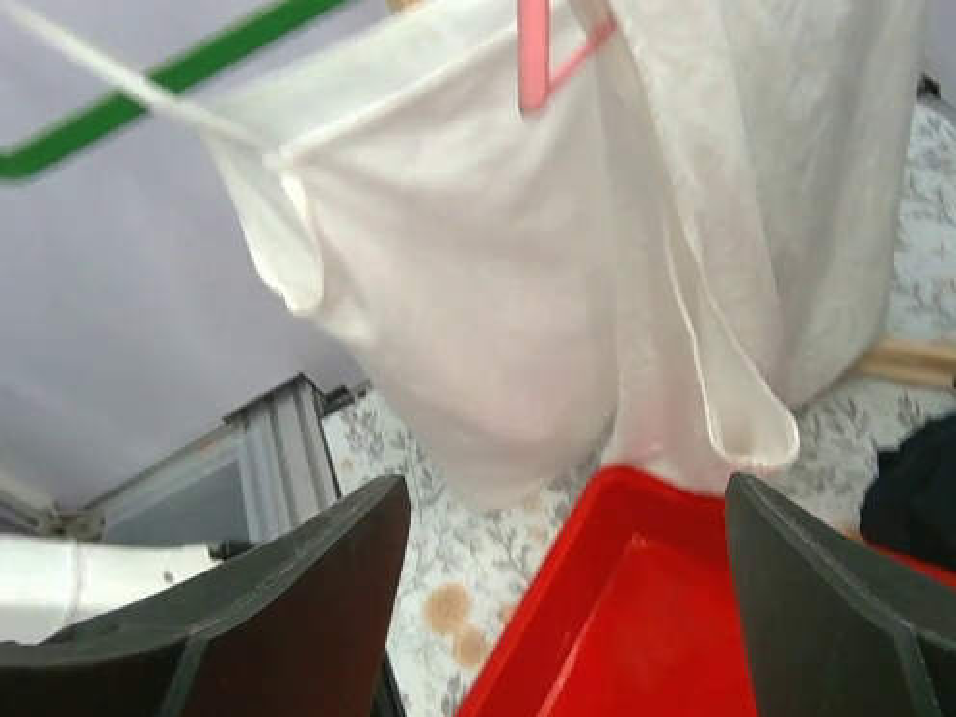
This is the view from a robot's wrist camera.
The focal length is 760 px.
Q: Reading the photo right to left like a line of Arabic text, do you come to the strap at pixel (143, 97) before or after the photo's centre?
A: after
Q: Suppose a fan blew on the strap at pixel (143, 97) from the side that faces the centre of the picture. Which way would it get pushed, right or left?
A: left
